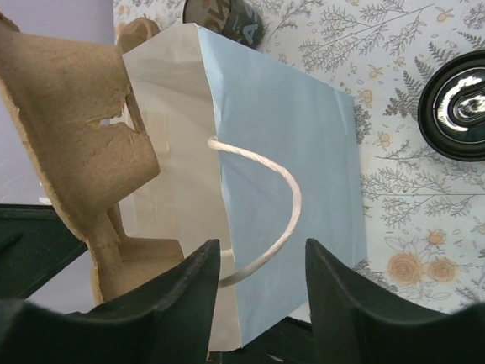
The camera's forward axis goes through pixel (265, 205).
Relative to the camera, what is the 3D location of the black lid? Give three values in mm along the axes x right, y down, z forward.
(170, -84, 262)
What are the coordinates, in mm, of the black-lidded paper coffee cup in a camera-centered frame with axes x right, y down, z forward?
(-41, -237, 416)
